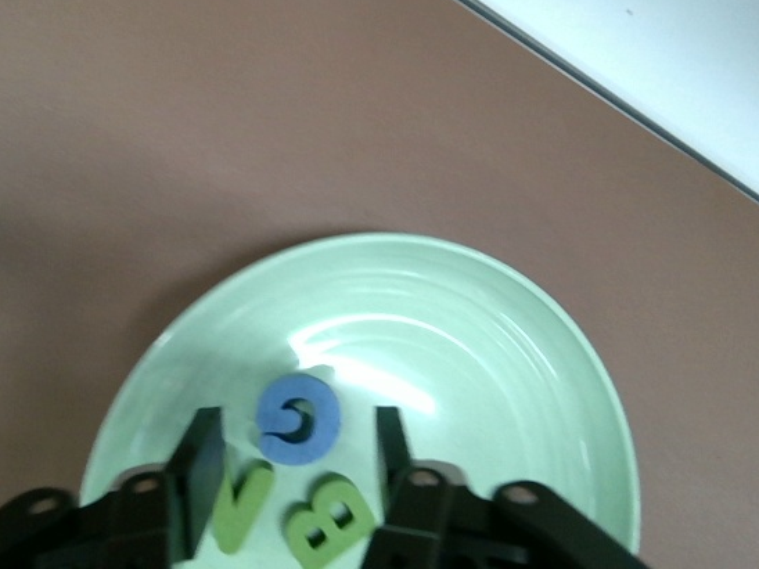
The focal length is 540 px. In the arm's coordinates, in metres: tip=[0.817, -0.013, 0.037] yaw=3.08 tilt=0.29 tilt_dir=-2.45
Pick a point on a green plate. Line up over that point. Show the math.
Green plate: pixel (509, 360)
Going straight down, the gripper lands at: (288, 417)
Offset right in the picture ≈ 0.083 m
Offset up in the picture ≈ 0.015 m
Picture right, in the arm's axes = (cos(yaw), sin(yaw)) = (cos(3.08), sin(3.08)) = (-0.998, 0.062)
Picture up, in the arm's axes = (-sin(yaw), cos(yaw)) = (-0.062, -0.998)
Move = offset right * picture right + offset up * picture up = 0.083 * (-0.998, 0.062) + 0.015 * (-0.062, -0.998) = (-0.084, -0.010) m
Target = tip + move = (0.817, -0.013) + (-0.084, -0.010) = (0.733, -0.023) m
Length of the move = sqrt((-0.084)^2 + (-0.010)^2) = 0.085 m
Lined up to begin with (within 0.02 m)? 0.085 >= 0.02, so no
